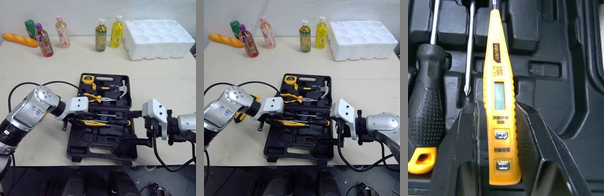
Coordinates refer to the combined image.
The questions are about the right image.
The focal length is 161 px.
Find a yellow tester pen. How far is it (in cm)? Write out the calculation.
Location: (499, 92)
Endpoints: (483, 93), (514, 91)
Size in the image = sqrt((514 - 483)^2 + (93 - 91)^2) = 31 px
Real size ≈ 1.8 cm
Distance from the camera = focal length * real size / size in the image = 161 * 1.8 / 31 = 9.3 cm
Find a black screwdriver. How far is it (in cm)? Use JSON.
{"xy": [423, 118], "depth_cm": 10.4}
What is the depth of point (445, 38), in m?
0.12
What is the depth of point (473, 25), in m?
0.12
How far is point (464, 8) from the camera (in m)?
0.12
